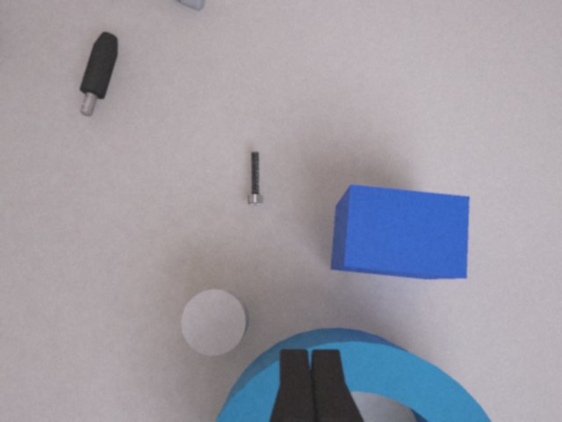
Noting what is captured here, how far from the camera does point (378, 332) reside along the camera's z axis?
0.649ft

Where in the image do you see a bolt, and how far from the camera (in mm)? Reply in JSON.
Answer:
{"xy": [255, 178], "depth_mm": 204}

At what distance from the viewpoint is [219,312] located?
0.588 ft

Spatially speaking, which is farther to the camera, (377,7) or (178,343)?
(377,7)

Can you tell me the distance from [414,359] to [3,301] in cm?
18.0

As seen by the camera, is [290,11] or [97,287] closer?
[97,287]

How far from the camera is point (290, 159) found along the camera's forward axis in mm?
211

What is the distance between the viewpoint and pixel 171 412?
0.192 meters

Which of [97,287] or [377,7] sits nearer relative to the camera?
[97,287]

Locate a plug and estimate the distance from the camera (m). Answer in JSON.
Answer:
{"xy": [98, 71], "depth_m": 0.206}

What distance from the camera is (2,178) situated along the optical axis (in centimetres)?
20.9

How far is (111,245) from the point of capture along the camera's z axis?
204 millimetres

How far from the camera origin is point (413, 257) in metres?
0.159

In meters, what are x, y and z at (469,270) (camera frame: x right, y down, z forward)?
(0.087, 0.027, 0.202)

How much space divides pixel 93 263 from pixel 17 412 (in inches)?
2.81

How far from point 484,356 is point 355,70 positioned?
0.484 feet

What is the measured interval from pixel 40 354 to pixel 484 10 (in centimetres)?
27.1

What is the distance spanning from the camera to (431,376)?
14.9 cm

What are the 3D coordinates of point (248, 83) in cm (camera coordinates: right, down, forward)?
(-1.6, -6.4, 21.7)

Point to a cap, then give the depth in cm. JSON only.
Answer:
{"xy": [214, 321], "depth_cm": 17.9}

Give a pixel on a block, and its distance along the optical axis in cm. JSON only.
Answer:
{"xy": [401, 233], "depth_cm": 16.0}
